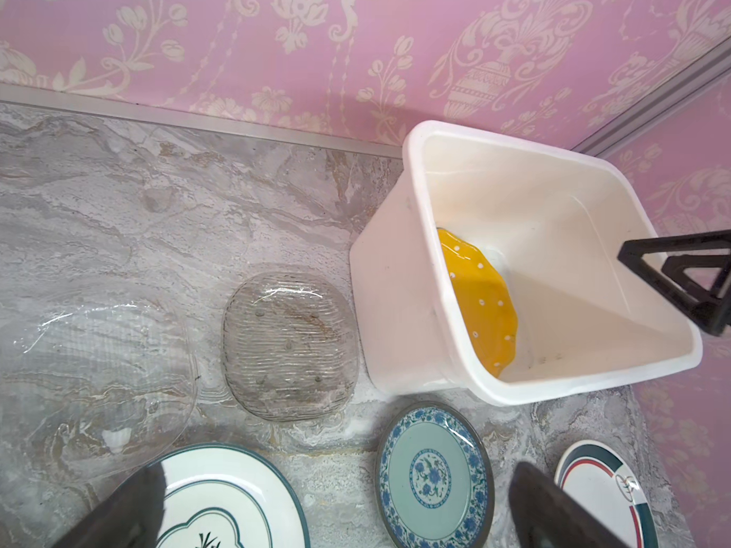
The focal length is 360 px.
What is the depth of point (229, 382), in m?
0.343
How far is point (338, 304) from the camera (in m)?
0.418
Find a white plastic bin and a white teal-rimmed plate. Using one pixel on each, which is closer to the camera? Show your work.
White plastic bin: pixel (540, 204), depth ≈ 48.9 cm
White teal-rimmed plate: pixel (233, 539), depth ≈ 30.3 cm
Depths: 30.3 < 48.9
Answer: white teal-rimmed plate
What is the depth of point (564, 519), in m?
0.073
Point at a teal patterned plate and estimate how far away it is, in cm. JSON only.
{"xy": [434, 471], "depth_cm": 39.7}
